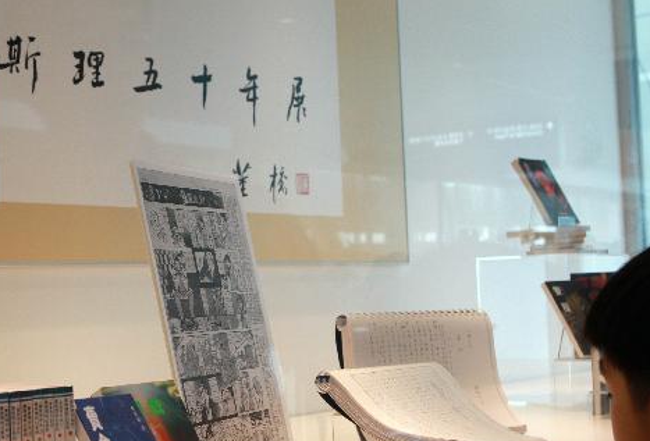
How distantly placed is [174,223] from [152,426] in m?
0.44

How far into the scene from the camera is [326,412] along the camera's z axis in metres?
3.00

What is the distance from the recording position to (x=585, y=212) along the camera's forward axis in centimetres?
409

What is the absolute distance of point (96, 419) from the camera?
1465mm

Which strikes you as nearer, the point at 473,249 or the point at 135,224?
the point at 135,224

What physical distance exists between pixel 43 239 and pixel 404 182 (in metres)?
1.44

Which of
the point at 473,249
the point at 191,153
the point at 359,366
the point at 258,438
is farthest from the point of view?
the point at 473,249

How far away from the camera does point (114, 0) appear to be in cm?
270

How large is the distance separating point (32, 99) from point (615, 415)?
5.13ft

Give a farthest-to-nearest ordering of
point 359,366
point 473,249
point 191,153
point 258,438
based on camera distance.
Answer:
point 473,249 → point 191,153 → point 359,366 → point 258,438

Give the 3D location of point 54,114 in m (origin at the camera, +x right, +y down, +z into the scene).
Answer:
(-0.60, -0.24, 2.53)

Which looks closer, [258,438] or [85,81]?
[258,438]

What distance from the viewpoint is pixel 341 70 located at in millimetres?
3396

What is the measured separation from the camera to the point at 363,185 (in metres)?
3.45

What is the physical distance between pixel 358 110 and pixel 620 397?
7.16ft

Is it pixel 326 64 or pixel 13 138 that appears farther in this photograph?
pixel 326 64

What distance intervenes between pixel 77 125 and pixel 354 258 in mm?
1077

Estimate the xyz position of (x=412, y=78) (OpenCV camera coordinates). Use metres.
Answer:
(0.27, -0.45, 3.68)

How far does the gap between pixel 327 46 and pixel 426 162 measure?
1.88ft

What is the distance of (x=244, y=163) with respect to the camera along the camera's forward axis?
9.95 feet

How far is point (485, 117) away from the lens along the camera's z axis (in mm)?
3946

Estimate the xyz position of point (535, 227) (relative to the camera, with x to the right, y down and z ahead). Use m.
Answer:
(0.70, 0.02, 3.91)

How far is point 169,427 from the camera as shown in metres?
1.66
